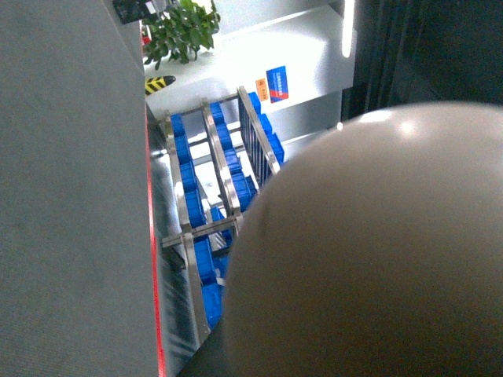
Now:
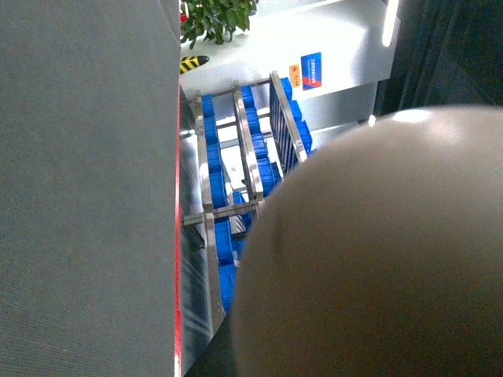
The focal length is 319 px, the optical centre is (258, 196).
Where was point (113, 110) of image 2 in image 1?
[78, 155]
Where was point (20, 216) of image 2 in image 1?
out of view
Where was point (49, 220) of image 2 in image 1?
[18, 286]
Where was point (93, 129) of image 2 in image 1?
[59, 180]
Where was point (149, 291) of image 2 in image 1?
[129, 336]
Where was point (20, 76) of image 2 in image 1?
out of view
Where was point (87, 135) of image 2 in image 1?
[53, 188]
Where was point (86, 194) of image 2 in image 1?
[55, 249]
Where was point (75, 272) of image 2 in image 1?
[48, 335]
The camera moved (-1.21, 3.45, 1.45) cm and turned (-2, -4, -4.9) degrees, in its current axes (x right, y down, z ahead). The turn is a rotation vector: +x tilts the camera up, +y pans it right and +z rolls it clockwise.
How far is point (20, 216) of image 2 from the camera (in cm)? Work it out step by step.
Match in image 1: out of view, so can't triangulate
Depth by eye ≈ 28.6 cm
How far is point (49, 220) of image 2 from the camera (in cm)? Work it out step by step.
Match in image 1: (18, 286)
Lens distortion: small
Corrected for the turn = (18, 286) rotated by (2, 4, 4.9) degrees = (47, 251)
Disparity in y = 251 − 220 = 31 px
Pixels from centre = 251 − 196 = 55 px
Depth = (focal length × move down − pixels from centre × move ahead) / disparity = (319 × 3.45 − 55 × 1.45) / 31 = (1100.55 − 79.75) / 31 = 1020.8 / 31 = 32.9 cm
